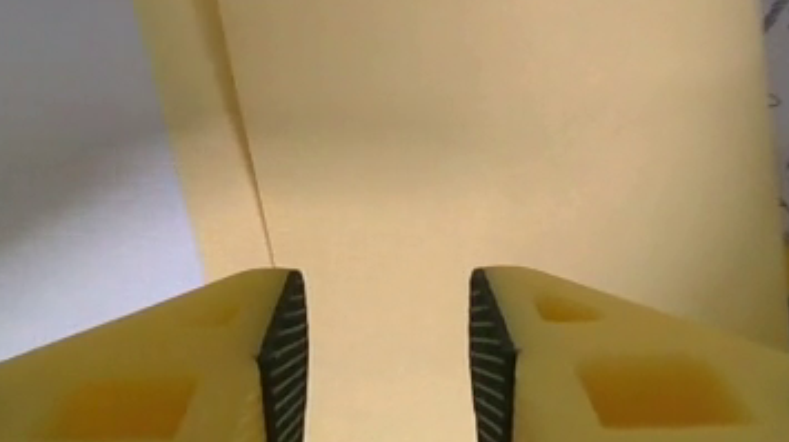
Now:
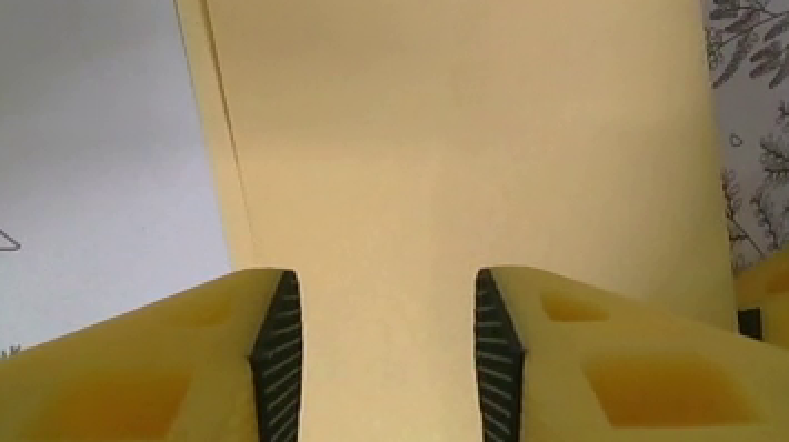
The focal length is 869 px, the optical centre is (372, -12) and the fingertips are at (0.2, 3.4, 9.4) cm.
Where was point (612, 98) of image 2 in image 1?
[654, 62]
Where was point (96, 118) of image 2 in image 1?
[33, 108]
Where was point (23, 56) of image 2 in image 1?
out of view
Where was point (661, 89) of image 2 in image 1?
[709, 50]
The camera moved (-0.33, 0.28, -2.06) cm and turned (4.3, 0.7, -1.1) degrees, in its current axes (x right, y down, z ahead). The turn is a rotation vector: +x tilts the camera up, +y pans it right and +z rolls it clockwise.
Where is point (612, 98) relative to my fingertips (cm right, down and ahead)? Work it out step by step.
In image 1: (654, 62)
Lens distortion: small
With the camera's turn undone = (654, 62) rotated by (-4.3, -0.7, 1.1) degrees = (643, 133)
Disparity in y = 133 − 98 = 35 px
Pixels from centre = 133 − (-12) = 145 px
Depth = (focal length × move down − pixels from centre × move ahead) ÷ disparity = (869 × 0.28 − 145 × (-2.06)) ÷ 35 = (243.32 − (-298.7)) ÷ 35 = 542.02 ÷ 35 = 15.5 cm
Right of the camera = (x − centre x) × depth ÷ focal length = (612 − 372) × 15.5 ÷ 869 = 4.3 cm
Down from the camera = (y − centre y) × depth ÷ focal length = (98 − (-12)) × 15.5 ÷ 869 = 2.0 cm
From the fingertips = (right, down, depth) − fingertips = (4.3, 2.0, 15.5) − (0.2, 3.4, 9.4) = (4.1, -1.4, 6.1) cm
If I closed now, would that point be between the fingertips? no
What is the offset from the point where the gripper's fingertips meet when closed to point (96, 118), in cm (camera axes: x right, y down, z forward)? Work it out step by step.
In image 1: (33, 108)
Lens distortion: small
With the camera's turn undone = (33, 108) rotated by (-4.3, -0.7, 1.1) degrees = (13, 169)
Disparity in x = 13 − 96 = -83 px
Pixels from centre = 13 − 372 = -359 px
Depth = (focal length × move right − pixels from centre × move ahead) ÷ disparity = (869 × (-0.33) − (-359) × (-2.06)) ÷ (-83) = (-286.77 − 739.54) ÷ (-83) = -1026.31 ÷ (-83) = 12.4 cm
Right of the camera = (x − centre x) × depth ÷ focal length = (96 − 372) × 12.4 ÷ 869 = -3.9 cm
Down from the camera = (y − centre y) × depth ÷ focal length = (118 − (-12)) × 12.4 ÷ 869 = 1.9 cm
From the fingertips = (right, down, depth) − fingertips = (-3.9, 1.9, 12.4) − (0.2, 3.4, 9.4) = (-4.1, -1.5, 3.0) cm
If I closed now, would that point be between the fingertips? no
